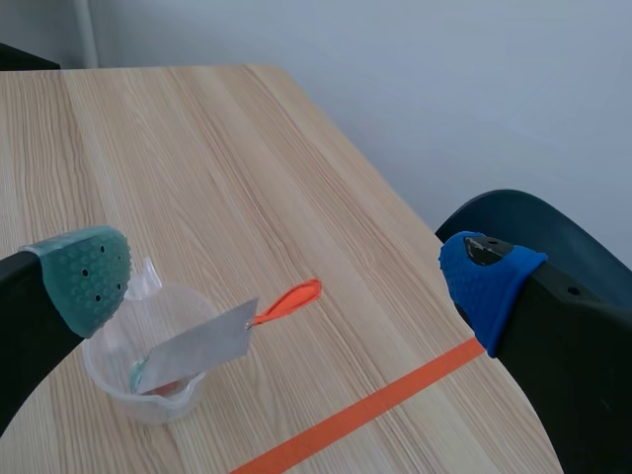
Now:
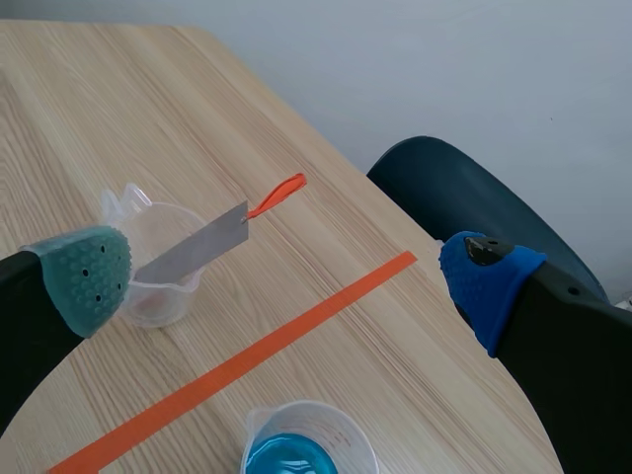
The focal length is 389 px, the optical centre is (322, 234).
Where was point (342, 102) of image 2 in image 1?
[423, 136]
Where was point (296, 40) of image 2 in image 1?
[376, 73]
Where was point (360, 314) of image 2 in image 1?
[404, 422]
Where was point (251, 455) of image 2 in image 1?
out of view
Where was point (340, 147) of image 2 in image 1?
[419, 183]
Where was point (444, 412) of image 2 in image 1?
out of view
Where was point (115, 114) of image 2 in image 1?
[169, 162]
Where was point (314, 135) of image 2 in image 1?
[379, 184]
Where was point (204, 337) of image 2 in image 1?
[210, 438]
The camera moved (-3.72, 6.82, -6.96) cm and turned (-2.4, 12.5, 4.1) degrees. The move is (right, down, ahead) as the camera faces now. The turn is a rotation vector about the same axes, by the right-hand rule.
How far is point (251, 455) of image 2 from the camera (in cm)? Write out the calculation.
Match in image 1: out of view, so can't triangulate
Depth ≈ 28.4 cm
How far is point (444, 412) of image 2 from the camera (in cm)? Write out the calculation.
Match in image 1: out of view, so can't triangulate
Depth ≈ 40.6 cm
